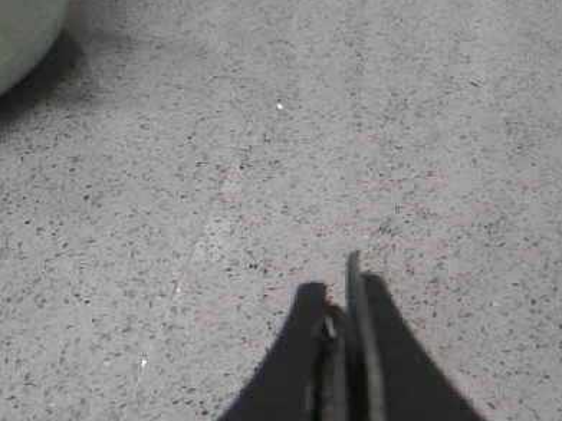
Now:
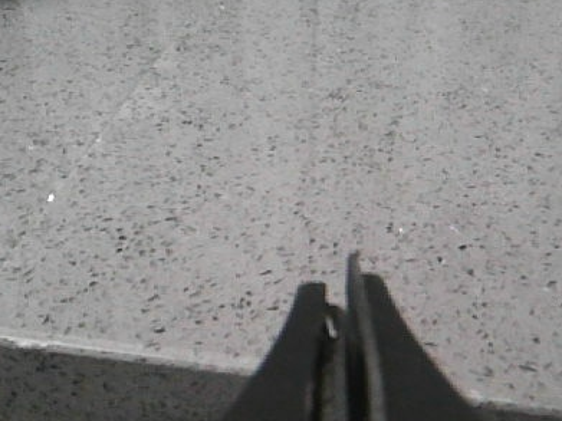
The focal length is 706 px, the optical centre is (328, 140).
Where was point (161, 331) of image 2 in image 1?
out of view
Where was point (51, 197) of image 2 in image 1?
[143, 362]
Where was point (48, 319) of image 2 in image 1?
out of view
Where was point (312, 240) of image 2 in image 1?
hidden
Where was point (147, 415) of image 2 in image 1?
out of view
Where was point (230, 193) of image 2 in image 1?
hidden
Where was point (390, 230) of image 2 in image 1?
hidden
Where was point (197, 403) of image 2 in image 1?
out of view
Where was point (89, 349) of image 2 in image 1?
out of view
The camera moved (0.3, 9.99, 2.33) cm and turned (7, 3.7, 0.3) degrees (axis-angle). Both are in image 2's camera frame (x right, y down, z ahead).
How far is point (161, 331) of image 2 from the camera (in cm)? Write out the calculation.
Match in image 1: out of view, so can't triangulate
Depth ≈ 18.9 cm
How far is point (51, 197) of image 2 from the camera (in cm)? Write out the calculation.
Match in image 1: (143, 362)
Lens distortion: small
With the camera's turn undone = (143, 362) rotated by (-7, -3.7, -0.3) degrees = (84, 468)
Disparity in y = 468 − 197 = 271 px
Pixels from centre = 468 − 140 = 328 px
Depth = (focal length × move down − pixels from centre × move ahead) ÷ disparity = (706 × 9.99 − 328 × 2.33) ÷ 271 = (7052.94 − 764.24) ÷ 271 = 6288.7 ÷ 271 = 23.2 cm
